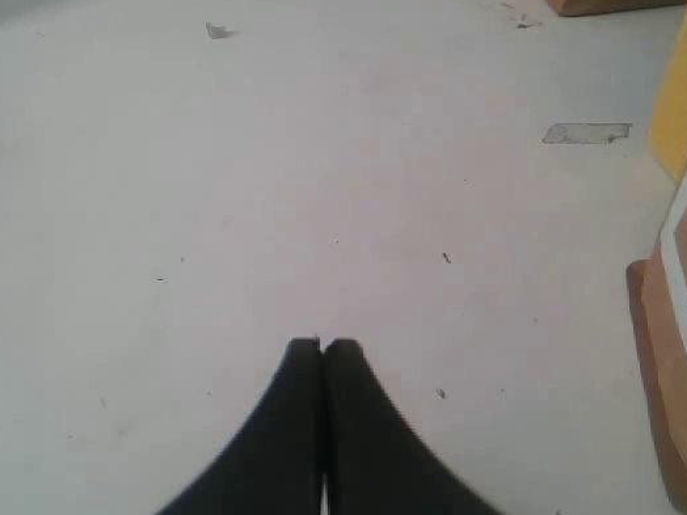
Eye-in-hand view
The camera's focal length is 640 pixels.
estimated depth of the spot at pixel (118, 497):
25 centimetres
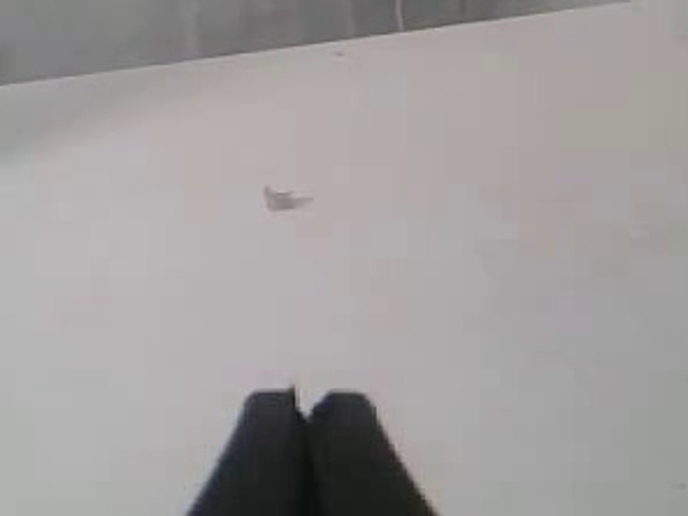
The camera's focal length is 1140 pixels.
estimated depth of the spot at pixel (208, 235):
58 centimetres
